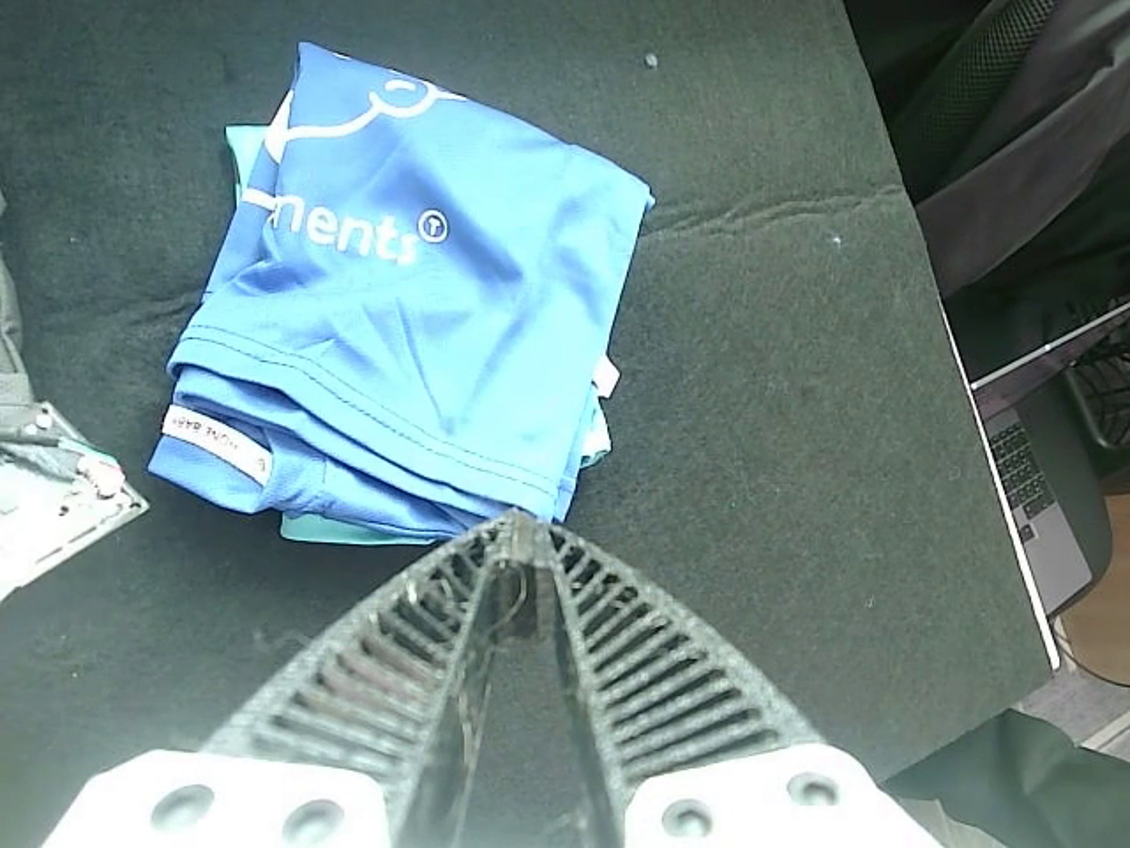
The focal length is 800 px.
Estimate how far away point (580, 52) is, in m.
0.43
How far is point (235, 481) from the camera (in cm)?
28.5
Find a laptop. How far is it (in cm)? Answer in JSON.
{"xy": [1035, 477], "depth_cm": 92.8}
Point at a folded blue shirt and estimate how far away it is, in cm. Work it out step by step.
Pixel: (426, 299)
Edge pixels: (354, 540), (467, 97)
Span in the image = sqrt((467 - 354)^2 + (540 - 97)^2) = 457 px
Actual span: about 19.4 cm
Depth = focal length * actual span / span in the image = 800 * 19.4 / 457 = 34.0 cm
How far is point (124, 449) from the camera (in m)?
0.31
